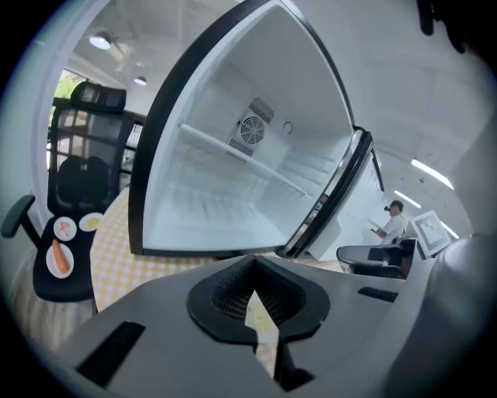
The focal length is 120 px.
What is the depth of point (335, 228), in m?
0.295
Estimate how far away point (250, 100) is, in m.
0.286
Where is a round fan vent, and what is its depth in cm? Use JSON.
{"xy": [252, 126], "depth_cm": 32.7}
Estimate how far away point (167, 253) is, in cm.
15.8
